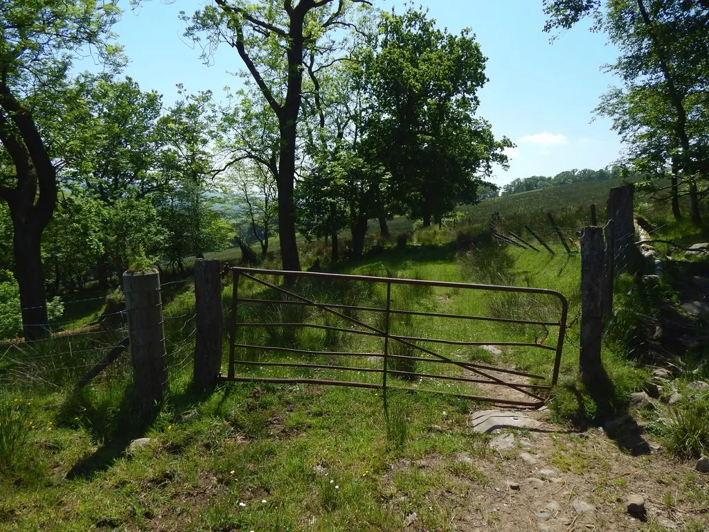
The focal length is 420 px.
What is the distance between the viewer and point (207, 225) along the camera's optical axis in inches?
1196

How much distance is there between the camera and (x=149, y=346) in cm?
450

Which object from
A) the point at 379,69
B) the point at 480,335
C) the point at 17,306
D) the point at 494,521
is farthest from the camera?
the point at 379,69

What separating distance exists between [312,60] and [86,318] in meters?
18.1

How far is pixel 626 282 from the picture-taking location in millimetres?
7418

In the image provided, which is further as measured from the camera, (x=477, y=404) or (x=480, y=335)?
(x=480, y=335)

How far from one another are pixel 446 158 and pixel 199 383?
1749cm

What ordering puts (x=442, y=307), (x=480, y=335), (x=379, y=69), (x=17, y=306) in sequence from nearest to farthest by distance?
(x=480, y=335)
(x=442, y=307)
(x=17, y=306)
(x=379, y=69)

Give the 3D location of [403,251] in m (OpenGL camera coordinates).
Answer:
(2.21, 0.67, -19.19)

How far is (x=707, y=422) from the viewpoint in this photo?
3896 mm

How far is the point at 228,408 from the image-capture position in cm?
467

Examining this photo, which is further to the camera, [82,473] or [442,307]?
[442,307]

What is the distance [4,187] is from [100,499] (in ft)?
35.4

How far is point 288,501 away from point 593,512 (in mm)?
2342

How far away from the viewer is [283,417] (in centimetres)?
464

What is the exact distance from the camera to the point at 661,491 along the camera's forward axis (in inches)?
135

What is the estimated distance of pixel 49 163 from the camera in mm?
11234

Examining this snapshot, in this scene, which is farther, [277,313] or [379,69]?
[379,69]

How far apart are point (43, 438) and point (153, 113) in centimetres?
3000

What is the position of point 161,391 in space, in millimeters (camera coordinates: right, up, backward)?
(-2129, -1388, -4684)

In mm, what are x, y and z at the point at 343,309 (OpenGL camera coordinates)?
(-226, -856, -8391)

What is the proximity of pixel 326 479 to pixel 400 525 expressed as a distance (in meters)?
0.75

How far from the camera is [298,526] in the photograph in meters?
3.08
